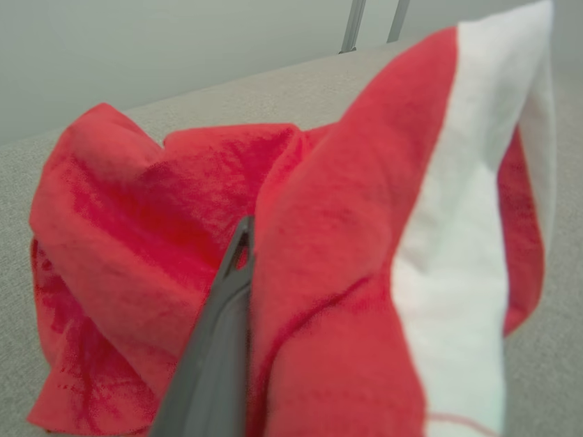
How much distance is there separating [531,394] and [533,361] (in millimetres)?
18

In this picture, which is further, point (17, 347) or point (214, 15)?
point (214, 15)

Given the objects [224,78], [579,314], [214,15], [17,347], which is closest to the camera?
[17,347]

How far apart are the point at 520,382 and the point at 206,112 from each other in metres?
0.299

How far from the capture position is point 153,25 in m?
0.585

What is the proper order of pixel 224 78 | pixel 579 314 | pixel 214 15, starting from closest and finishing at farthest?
1. pixel 579 314
2. pixel 214 15
3. pixel 224 78

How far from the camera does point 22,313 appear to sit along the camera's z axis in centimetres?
14.7

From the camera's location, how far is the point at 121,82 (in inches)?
23.57

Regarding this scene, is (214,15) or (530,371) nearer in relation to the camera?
(530,371)

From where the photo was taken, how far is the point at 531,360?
165 millimetres

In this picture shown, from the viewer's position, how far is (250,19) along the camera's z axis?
0.747m

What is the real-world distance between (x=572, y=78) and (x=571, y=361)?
523mm

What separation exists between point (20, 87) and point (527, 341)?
26.20 inches

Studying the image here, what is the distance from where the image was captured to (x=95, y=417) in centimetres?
11.7

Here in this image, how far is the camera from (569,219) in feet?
0.814

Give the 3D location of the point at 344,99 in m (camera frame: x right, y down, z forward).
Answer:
(0.056, -0.127, 0.364)

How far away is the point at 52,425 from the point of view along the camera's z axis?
11.4 centimetres

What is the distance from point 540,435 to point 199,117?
1.015 feet

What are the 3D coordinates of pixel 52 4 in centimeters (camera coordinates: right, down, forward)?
(-34.8, -31.4, 45.1)

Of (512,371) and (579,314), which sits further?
(579,314)

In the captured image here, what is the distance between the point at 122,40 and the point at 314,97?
416mm

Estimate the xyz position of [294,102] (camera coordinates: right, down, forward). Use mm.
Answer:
(3, -120, 350)

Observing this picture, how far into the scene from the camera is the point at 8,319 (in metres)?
0.144
